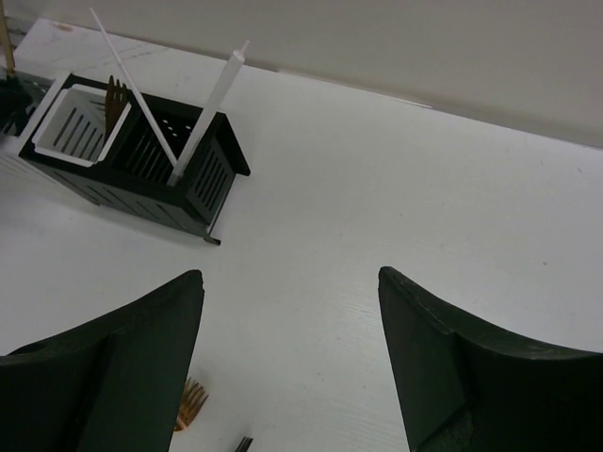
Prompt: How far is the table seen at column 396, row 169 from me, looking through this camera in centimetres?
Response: 48.0 cm

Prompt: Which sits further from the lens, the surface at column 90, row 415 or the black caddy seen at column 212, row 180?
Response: the black caddy seen at column 212, row 180

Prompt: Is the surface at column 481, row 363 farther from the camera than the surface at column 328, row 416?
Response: no

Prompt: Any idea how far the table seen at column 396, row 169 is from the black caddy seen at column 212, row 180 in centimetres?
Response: 23.2 cm

